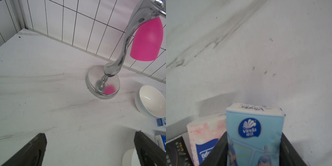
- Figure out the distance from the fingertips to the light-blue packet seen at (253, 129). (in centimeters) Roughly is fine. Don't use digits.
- Three centimetres.
